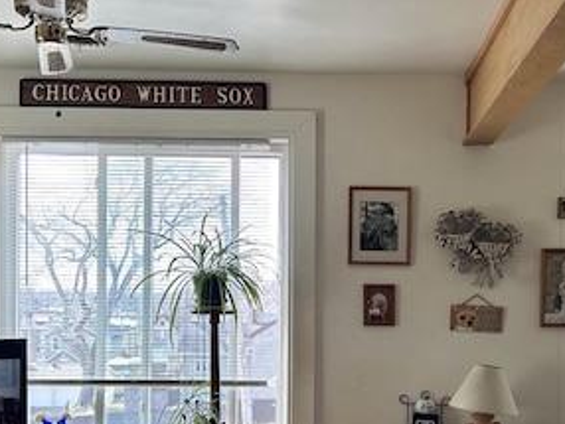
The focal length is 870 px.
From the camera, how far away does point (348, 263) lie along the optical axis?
4.34 metres

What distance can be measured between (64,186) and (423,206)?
5.93ft

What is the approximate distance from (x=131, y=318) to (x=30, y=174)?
0.88m

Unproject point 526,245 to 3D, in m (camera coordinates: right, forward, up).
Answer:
(1.23, 4.28, -0.17)

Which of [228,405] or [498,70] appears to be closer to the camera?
[498,70]

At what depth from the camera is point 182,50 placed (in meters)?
4.12

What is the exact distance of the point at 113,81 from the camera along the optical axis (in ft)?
14.7

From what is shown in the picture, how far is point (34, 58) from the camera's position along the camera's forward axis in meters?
4.34

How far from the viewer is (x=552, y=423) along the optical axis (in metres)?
4.17

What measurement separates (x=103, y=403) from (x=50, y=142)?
1.33 metres

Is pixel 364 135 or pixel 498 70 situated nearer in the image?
pixel 498 70

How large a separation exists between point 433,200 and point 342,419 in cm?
119

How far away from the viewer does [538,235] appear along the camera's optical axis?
4.28 meters

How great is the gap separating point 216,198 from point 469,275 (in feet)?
4.39

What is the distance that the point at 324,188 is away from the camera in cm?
439

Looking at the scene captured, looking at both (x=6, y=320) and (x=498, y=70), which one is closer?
(x=498, y=70)

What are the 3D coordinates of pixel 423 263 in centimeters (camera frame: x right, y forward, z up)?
(71, 432, -26)

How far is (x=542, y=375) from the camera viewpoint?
420 centimetres

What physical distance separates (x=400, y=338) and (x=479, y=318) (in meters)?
0.41

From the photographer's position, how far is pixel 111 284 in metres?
4.47

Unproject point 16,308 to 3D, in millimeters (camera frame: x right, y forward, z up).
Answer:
(-1322, 4500, -496)
